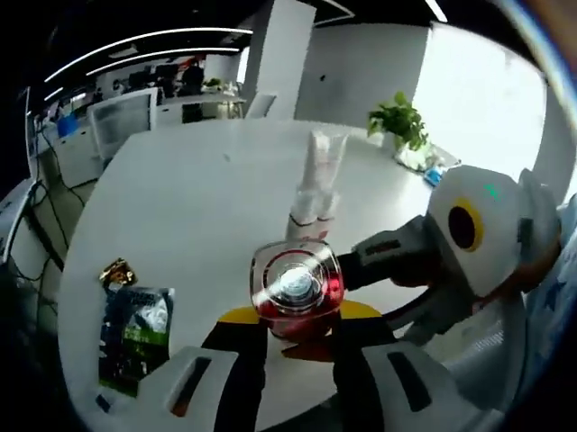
### Say how much deeper the round white table at <180, 208> sits than the bottle at <296, 283>.
10.0 in

### What's the z-distance of the potted plant at <400, 121> from the camera?
32.6 in

### depth check: the surface at <258, 117> vs the surface at <293, 148>, which is farther
the surface at <258, 117>

### As seen in the photo, which lies farther from the camera: the surface at <212, 207> or the surface at <372, 66>?
the surface at <372, 66>

